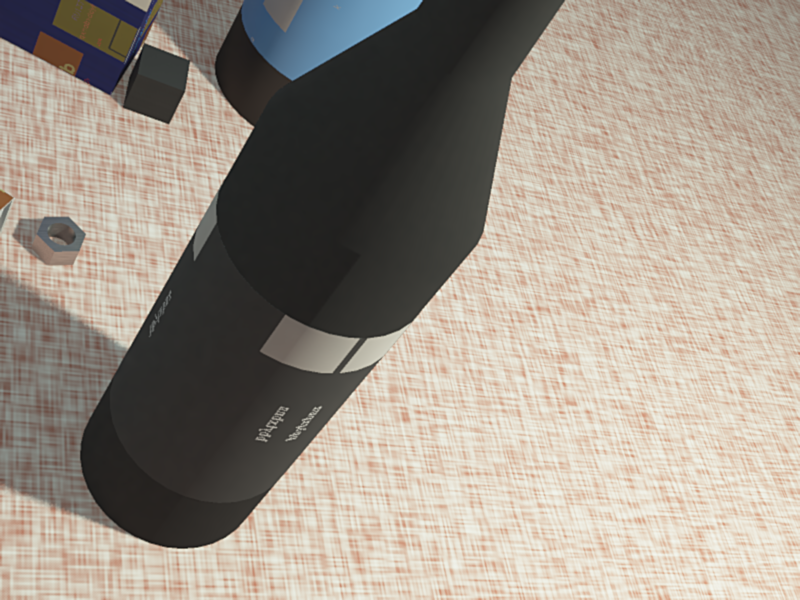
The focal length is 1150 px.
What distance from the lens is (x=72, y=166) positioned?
54.1cm

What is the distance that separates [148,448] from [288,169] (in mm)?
139

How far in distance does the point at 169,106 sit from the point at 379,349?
265mm

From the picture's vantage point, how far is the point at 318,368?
0.361 meters

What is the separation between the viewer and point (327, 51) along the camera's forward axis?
57.7cm

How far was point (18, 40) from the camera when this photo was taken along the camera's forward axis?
0.566 m

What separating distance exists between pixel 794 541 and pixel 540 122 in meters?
0.306

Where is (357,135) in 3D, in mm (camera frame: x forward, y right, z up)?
(311, -11, 44)

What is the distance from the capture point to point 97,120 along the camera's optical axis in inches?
22.29

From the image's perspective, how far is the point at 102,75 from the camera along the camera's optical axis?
57.2 cm

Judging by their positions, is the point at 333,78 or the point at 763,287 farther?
the point at 763,287

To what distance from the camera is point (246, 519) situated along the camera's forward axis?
0.473 m

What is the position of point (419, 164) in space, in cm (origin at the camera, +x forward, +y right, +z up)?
(31.1, 0.5, 3.7)

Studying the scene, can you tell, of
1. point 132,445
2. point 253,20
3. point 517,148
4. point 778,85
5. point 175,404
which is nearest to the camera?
point 175,404

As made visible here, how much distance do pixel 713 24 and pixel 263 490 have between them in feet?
2.307

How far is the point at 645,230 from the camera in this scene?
0.742m

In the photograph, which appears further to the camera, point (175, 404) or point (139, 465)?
point (139, 465)

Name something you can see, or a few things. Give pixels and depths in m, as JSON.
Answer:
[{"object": "nut", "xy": [62, 232], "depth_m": 0.509}]
